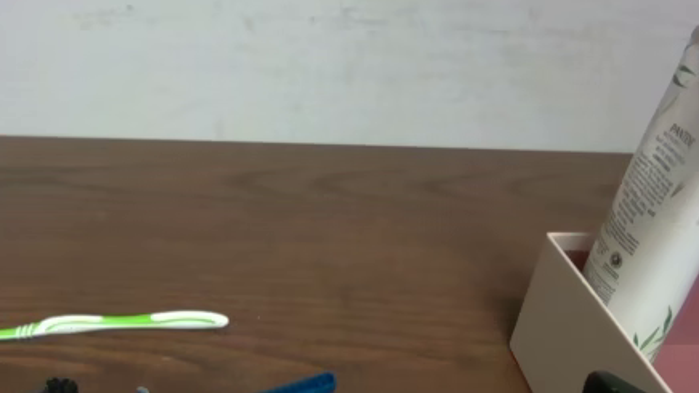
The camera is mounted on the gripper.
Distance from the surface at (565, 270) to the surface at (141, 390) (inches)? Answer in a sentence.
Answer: As the crow flies, the surface at (141, 390) to the surface at (565, 270) is 9.6 inches.
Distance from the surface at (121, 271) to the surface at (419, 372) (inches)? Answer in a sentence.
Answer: As the crow flies, the surface at (419, 372) to the surface at (121, 271) is 9.1 inches.
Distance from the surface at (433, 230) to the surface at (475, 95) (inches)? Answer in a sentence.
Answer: As the crow flies, the surface at (475, 95) to the surface at (433, 230) is 8.6 inches.
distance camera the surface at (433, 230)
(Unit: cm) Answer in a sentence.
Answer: The surface at (433, 230) is at a depth of 48.0 centimetres.
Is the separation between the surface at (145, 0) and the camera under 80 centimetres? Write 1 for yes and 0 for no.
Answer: 1
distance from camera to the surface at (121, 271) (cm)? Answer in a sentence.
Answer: Along the camera's viewing axis, the surface at (121, 271) is 38.4 centimetres out.
